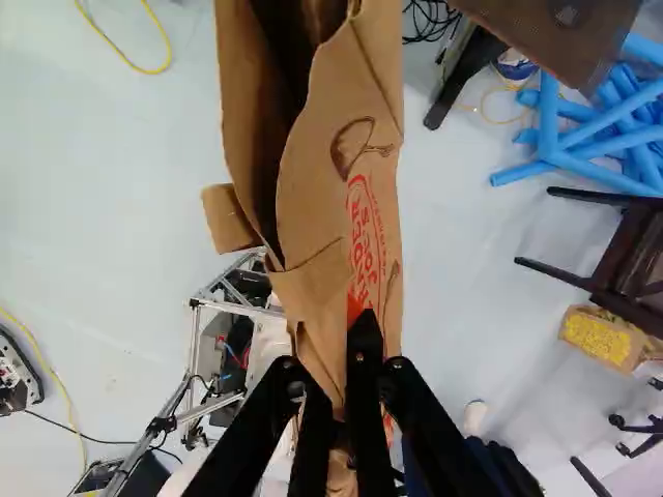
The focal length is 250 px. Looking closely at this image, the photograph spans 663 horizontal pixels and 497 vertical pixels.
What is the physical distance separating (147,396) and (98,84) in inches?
62.92

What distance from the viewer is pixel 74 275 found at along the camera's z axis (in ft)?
3.978

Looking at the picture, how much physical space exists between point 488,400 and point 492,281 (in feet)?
2.665

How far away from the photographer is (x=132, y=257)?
1192 mm

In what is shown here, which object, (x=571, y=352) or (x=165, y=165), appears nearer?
(x=165, y=165)

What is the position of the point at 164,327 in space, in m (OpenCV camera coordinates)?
(-0.941, 0.367, 1.308)

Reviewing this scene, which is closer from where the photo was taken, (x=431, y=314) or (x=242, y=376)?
(x=242, y=376)

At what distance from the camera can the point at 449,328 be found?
1.368m

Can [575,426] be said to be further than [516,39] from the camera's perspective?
Yes

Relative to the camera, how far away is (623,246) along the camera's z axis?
822 millimetres

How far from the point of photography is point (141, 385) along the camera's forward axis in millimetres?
1414

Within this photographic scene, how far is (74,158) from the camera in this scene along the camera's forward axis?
1051 mm

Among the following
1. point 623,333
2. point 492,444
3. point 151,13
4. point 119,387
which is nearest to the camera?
point 151,13

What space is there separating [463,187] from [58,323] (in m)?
2.202

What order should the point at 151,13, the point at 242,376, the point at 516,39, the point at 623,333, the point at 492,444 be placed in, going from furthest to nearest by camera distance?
the point at 492,444
the point at 623,333
the point at 151,13
the point at 242,376
the point at 516,39

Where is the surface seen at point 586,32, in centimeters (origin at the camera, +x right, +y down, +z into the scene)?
(46.0, -42.4, 43.4)

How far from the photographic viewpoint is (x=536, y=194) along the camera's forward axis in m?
1.164

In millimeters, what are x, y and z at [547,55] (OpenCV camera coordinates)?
(385, -381, 446)

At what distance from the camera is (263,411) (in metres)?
0.101

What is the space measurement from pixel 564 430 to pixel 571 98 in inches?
79.89

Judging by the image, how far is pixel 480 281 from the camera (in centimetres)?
128.9

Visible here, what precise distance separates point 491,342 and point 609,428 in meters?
1.293

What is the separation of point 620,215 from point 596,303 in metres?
0.484
